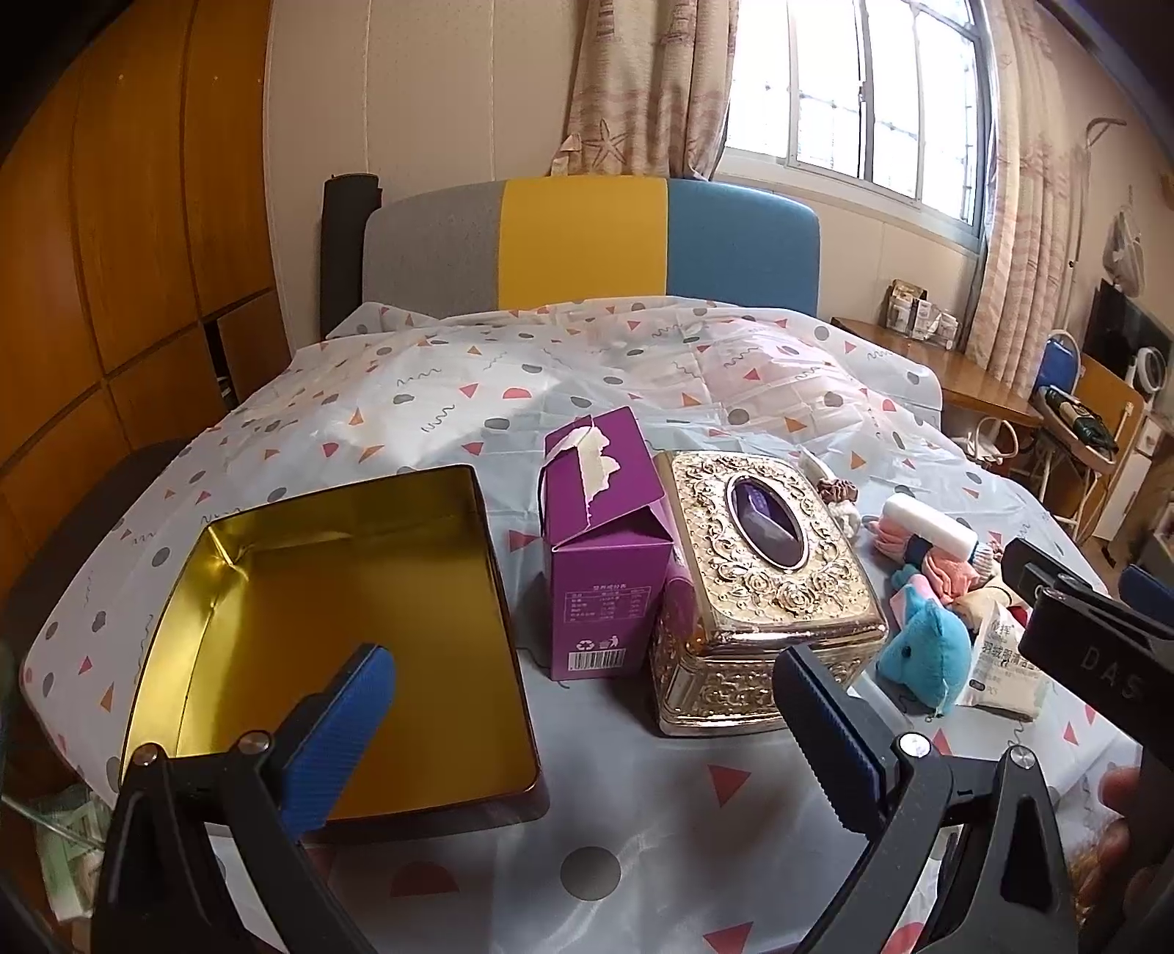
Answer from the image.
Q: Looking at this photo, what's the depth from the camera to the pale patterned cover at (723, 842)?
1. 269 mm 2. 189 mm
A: 2
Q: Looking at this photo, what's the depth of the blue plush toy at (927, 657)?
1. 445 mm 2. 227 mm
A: 2
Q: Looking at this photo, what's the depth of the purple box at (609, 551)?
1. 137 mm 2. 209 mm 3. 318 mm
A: 2
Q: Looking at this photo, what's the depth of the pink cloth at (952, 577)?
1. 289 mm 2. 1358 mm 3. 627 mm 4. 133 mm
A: 1
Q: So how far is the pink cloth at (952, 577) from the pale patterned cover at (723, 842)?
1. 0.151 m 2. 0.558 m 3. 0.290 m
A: 3
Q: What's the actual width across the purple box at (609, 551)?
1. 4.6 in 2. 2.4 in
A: 2
